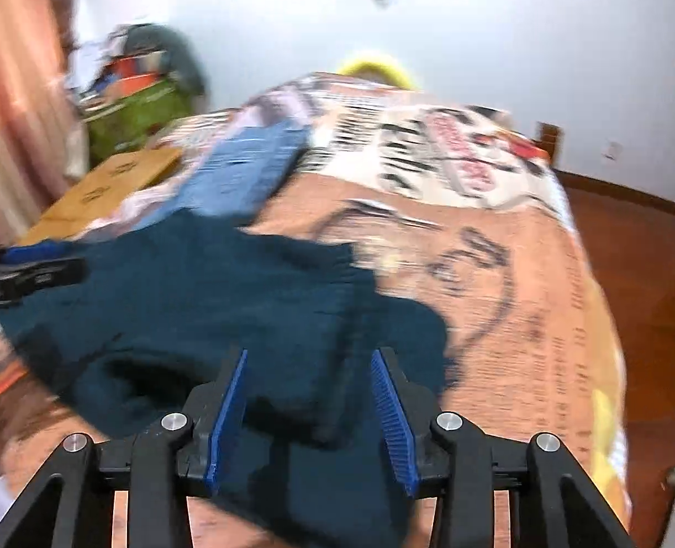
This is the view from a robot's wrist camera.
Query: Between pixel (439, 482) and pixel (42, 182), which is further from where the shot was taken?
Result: pixel (42, 182)
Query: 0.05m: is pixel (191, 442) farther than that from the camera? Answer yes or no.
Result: yes
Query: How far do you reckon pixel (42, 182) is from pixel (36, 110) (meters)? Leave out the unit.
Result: 0.401
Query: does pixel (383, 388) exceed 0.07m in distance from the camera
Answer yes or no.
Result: yes
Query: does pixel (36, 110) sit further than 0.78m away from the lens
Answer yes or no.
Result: yes
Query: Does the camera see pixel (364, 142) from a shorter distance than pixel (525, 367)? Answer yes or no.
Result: no
